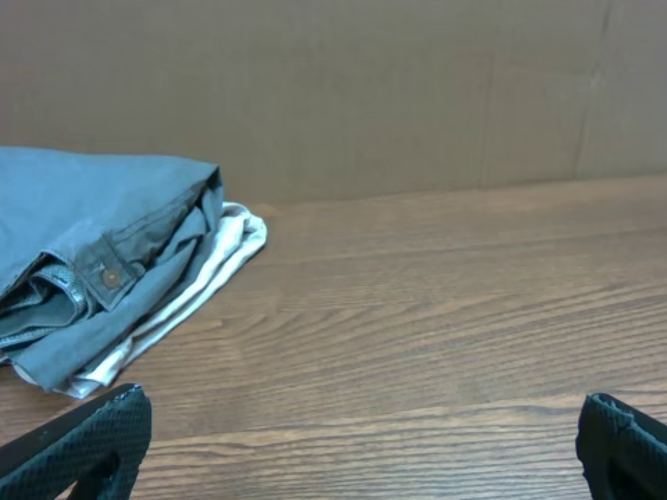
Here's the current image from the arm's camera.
**Question:** How far do the arm's fingertips sit from the grey cloth at pixel x=67, y=235?
**Answer:** I'd put it at 30.3 cm.

